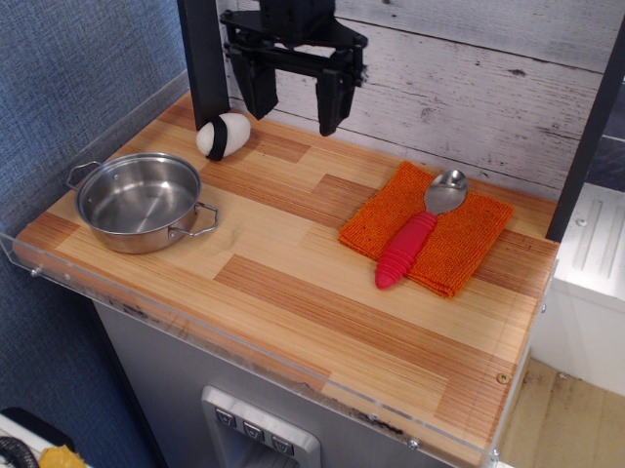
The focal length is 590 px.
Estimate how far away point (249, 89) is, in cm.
39.8
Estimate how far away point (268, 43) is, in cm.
39.8
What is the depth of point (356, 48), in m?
0.345
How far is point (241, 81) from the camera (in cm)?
39.7
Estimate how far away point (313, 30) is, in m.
0.361
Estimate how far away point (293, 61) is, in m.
0.376
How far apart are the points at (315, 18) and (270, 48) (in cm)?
4.0
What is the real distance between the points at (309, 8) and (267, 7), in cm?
2.5
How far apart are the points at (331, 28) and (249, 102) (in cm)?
8.0
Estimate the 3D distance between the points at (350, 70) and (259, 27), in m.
0.064
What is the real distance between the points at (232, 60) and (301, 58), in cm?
4.7
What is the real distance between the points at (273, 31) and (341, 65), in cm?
4.6
